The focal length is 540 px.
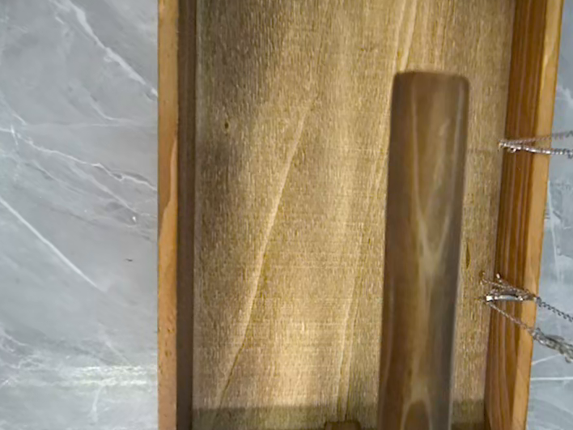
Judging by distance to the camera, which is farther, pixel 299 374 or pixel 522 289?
pixel 299 374

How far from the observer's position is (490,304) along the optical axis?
247 mm

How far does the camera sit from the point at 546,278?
0.809ft

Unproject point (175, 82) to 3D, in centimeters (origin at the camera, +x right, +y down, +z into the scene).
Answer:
(-3.5, -4.2, 20.5)

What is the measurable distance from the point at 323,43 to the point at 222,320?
12.1cm

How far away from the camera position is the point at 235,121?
243 mm

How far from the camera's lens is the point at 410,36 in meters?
0.24

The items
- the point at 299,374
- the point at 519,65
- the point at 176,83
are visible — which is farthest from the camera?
the point at 299,374

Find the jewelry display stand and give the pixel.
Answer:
(171,199)

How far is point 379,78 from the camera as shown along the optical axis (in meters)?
0.24

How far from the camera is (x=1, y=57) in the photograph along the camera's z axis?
0.25m

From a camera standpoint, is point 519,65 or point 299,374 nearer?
point 519,65

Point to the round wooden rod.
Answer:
[422, 283]

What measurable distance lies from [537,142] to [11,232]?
0.717 feet

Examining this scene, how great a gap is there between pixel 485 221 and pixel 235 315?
122 mm

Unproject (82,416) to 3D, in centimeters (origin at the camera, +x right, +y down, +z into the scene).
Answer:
(-8.5, 8.3, 25.7)

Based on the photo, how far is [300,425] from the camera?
255mm

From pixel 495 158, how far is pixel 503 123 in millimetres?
16

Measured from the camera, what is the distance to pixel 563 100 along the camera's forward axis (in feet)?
0.79
